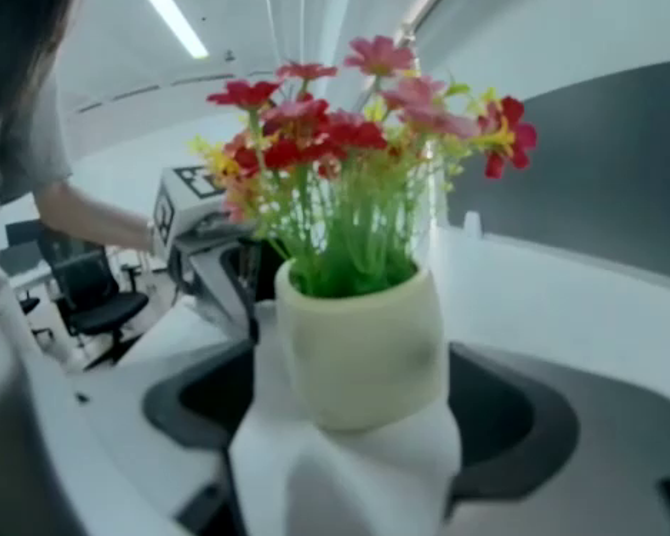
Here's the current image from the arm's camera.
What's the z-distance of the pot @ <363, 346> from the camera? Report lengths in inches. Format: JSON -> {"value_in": 3.5}
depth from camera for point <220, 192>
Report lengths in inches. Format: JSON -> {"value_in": 7.6}
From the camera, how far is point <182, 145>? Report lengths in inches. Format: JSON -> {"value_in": 107.2}
